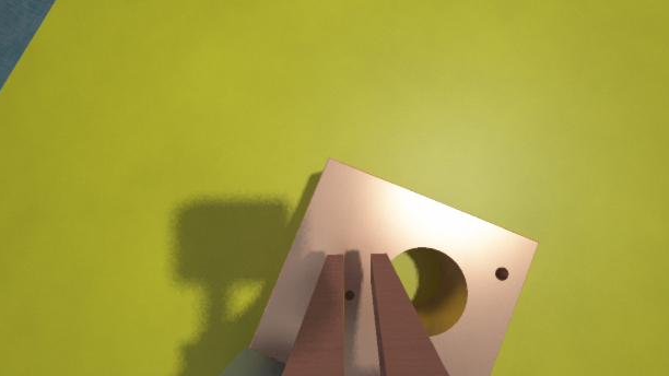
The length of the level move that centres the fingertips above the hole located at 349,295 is 0.6 inches.
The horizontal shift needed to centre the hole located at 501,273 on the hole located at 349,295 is 2.5 inches.
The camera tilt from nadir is 5°.
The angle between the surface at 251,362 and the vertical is 2°.
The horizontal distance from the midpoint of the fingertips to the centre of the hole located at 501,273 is 2.3 inches.
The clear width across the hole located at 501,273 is 0.2 inches.
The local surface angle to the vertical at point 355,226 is 90°.
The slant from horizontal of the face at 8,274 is 0°.
